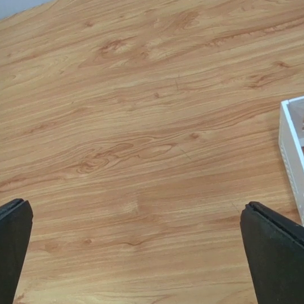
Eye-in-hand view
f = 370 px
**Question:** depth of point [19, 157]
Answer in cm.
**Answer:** It's 51.7 cm away.

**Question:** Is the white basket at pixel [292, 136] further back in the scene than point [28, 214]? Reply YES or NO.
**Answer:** YES.

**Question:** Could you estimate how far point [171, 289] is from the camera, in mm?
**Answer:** Somewhere near 386 mm.

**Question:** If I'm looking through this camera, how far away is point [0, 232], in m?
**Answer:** It's roughly 0.116 m from the lens.

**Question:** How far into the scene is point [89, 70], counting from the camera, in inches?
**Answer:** It's roughly 21.6 in from the lens.

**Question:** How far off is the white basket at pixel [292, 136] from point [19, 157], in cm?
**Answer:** About 36.7 cm.

